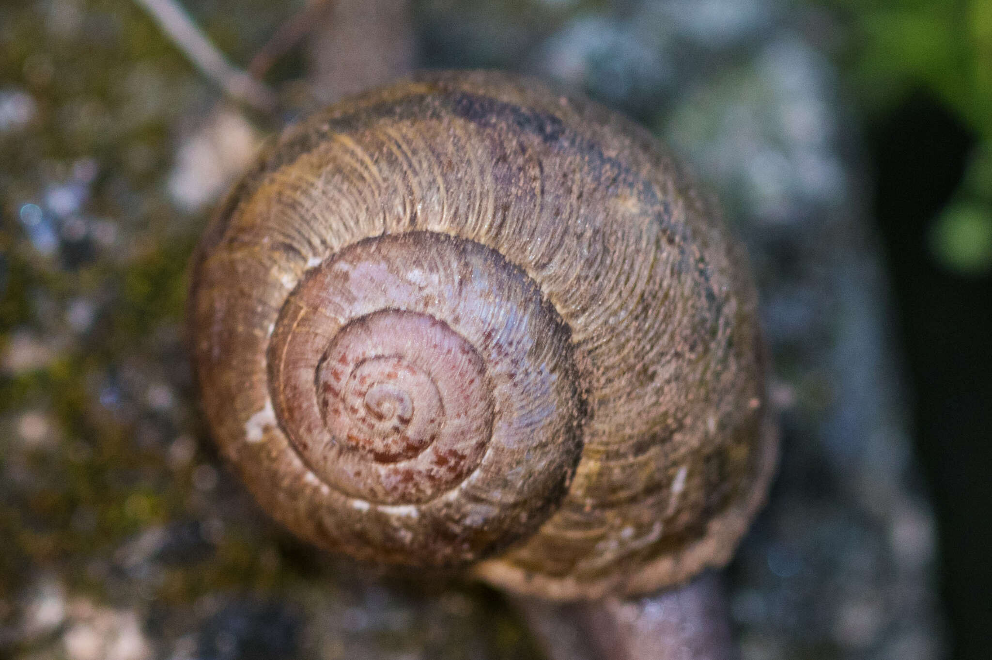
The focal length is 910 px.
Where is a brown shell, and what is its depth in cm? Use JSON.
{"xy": [487, 342], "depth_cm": 3.9}
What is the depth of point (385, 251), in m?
0.040
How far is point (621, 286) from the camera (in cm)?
4.1
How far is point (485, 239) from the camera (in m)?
0.040
